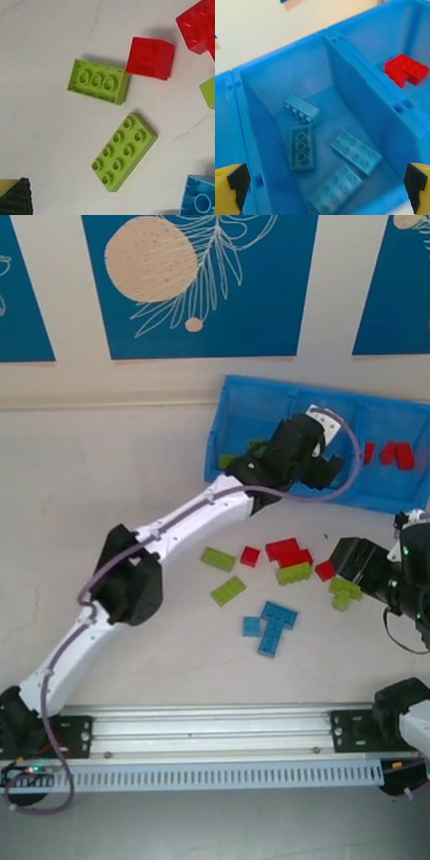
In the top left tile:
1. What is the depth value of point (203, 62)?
About 349 mm
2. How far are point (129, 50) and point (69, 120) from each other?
About 93 mm
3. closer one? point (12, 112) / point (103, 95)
Point (103, 95)
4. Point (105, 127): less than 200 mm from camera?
Nope
